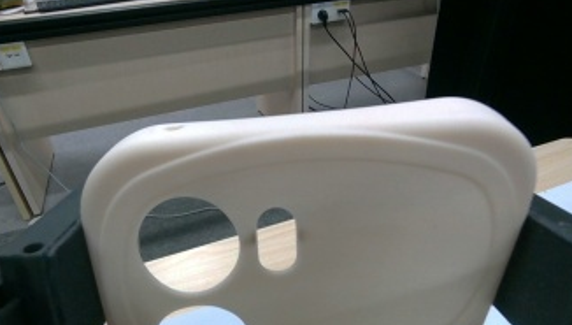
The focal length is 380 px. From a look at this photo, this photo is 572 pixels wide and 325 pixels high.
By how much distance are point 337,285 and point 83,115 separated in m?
1.59

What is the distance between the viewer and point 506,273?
85mm

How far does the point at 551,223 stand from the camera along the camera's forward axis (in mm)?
75

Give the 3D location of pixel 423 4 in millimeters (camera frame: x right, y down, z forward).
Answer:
(606, -698, 1718)

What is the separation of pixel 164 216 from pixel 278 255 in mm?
1216

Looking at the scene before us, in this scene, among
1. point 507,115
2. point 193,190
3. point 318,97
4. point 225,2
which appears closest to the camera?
point 193,190

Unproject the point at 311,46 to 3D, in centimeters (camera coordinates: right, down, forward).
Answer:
(10.5, -48.8, 161.5)

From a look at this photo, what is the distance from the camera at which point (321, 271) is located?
77mm

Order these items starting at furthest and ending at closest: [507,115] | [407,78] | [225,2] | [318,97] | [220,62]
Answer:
[407,78] > [318,97] > [220,62] > [507,115] > [225,2]

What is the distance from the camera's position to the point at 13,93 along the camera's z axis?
1.28 meters

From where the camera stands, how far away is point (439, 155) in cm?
6.9

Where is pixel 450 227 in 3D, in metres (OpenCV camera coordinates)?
(0.032, 0.013, 0.076)

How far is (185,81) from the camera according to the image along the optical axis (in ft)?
4.98

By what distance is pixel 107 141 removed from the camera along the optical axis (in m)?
2.10

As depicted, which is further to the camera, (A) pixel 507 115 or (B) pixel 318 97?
(B) pixel 318 97

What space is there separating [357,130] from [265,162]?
17 mm

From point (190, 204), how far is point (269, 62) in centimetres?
68.5

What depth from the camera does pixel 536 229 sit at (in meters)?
0.08

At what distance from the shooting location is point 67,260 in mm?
66

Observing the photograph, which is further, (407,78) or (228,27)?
(407,78)

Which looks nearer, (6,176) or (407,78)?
(6,176)

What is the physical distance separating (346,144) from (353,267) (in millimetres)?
26
